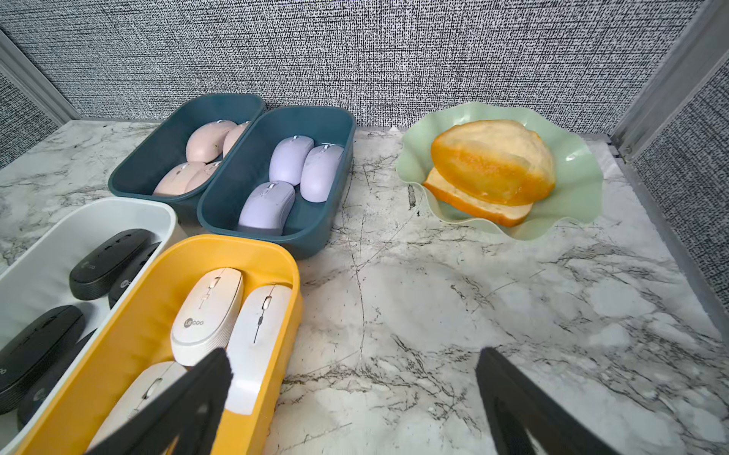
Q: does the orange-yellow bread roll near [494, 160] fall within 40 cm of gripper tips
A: yes
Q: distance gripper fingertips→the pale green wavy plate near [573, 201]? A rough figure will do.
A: 31 cm
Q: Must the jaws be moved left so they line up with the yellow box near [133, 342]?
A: yes
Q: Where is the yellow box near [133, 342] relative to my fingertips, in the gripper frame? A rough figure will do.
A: left 22 cm; down 12 cm; forward 11 cm
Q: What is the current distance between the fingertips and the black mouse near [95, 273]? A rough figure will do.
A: 37 cm
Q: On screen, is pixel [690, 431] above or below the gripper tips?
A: below
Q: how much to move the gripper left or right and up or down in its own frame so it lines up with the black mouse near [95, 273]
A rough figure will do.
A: left 31 cm; down 10 cm
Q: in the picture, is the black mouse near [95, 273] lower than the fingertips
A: no
